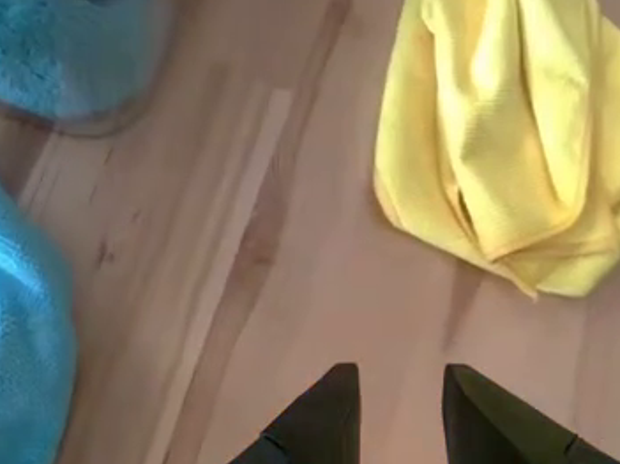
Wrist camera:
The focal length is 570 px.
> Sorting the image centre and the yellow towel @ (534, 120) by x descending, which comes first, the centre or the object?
The object.
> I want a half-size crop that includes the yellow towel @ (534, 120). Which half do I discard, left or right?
Left.
